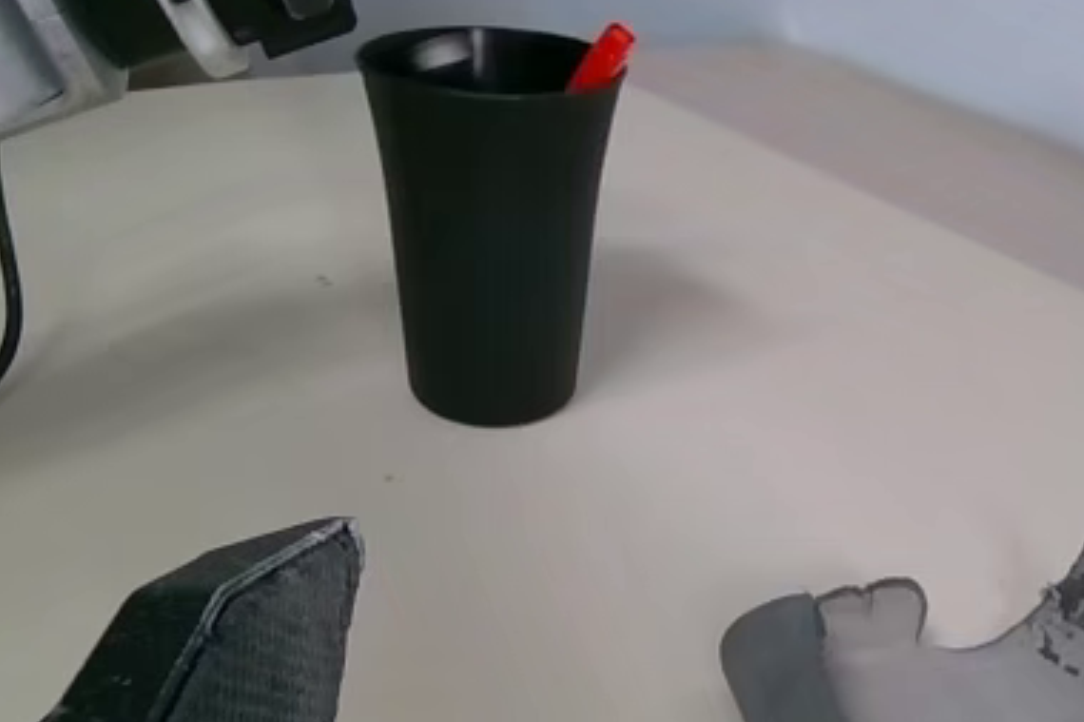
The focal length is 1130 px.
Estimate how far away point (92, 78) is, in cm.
29.6
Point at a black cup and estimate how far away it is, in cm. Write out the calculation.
Position in the image: (494, 286)
Endpoints: (490, 29), (490, 426)
Size in pixels = 426 − 29 = 397 px
True size ≈ 12.7 cm
Depth = focal length × true size / size in pixels = 1130 × 12.7 / 397 = 36.1 cm
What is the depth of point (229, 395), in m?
0.382
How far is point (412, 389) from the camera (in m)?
0.385
